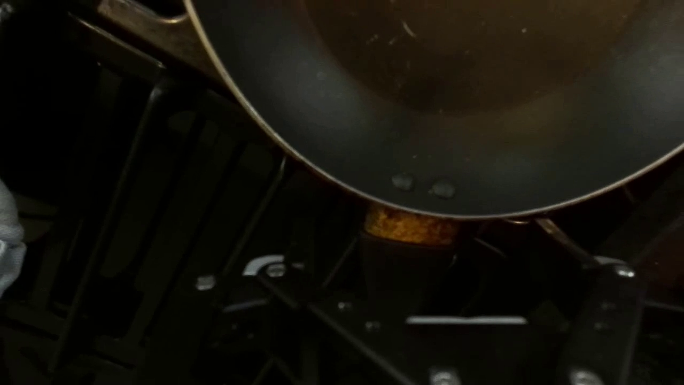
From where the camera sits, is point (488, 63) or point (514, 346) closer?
point (514, 346)

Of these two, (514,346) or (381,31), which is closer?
(514,346)

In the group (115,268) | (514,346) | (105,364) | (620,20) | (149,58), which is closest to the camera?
(514,346)

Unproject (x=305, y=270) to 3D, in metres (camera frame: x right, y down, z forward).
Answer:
(-0.012, 0.024, 0.124)

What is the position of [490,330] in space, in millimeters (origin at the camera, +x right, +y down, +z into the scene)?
(35, 33, 94)

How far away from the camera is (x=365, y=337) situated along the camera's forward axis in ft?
0.270

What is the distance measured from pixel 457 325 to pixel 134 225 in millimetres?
183

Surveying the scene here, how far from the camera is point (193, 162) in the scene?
200mm

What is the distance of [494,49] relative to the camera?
6.80 inches

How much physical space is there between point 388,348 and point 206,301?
4.9cm

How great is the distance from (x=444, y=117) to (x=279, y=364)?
127 mm

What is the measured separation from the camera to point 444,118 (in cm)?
18.1

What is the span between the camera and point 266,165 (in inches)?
8.03

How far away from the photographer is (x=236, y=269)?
0.707ft

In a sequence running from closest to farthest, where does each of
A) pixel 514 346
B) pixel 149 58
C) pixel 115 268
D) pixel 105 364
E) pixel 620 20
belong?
pixel 514 346, pixel 620 20, pixel 149 58, pixel 115 268, pixel 105 364

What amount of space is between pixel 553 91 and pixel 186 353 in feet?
0.576

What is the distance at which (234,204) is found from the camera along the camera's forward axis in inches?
8.34

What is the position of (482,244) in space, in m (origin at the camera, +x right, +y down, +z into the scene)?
(0.081, 0.030, 0.231)

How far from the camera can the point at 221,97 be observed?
194mm

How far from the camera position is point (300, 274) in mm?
116

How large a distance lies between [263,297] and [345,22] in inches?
4.75

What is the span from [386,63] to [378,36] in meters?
0.012

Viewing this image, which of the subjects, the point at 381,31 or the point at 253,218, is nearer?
the point at 381,31
